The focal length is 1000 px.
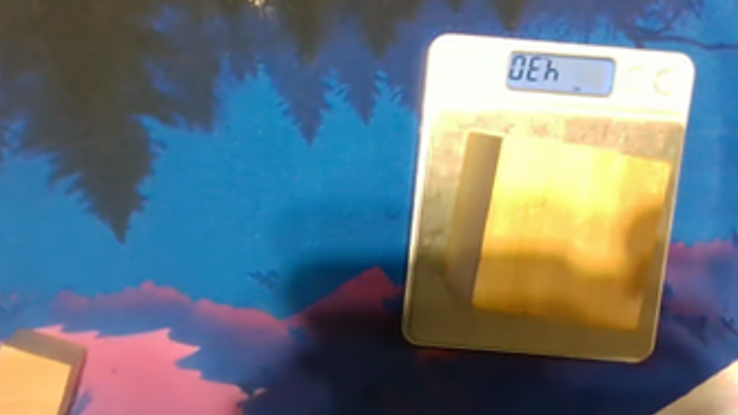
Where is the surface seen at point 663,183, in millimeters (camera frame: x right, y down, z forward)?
(102, -8, 360)

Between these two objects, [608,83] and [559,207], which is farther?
[608,83]

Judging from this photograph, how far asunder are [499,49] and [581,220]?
0.088 metres

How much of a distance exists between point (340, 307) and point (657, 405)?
0.143 metres

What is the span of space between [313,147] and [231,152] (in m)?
0.034

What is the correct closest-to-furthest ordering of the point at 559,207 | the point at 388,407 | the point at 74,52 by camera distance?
the point at 559,207 → the point at 74,52 → the point at 388,407

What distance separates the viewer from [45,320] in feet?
1.348

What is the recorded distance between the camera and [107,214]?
0.409 meters

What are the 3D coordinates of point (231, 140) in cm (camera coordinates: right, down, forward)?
(-5.7, -2.7, 41.1)

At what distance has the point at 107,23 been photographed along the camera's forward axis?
40.1 cm

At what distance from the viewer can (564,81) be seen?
0.412 meters

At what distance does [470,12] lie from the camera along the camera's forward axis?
1.361ft

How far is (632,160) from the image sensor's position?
357 millimetres

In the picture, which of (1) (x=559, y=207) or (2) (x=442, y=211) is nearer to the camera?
(1) (x=559, y=207)

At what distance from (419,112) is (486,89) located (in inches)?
1.10

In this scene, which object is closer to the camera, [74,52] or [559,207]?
[559,207]

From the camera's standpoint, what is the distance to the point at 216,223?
16.28 inches

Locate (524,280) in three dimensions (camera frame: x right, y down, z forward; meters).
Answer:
(0.055, 0.026, 0.359)

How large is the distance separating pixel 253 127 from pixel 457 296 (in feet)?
0.356

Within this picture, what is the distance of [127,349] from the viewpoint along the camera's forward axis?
0.415 metres

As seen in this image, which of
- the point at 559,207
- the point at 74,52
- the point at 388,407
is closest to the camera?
the point at 559,207

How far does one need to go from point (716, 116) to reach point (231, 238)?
20.6cm

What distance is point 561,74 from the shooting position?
1.352 ft
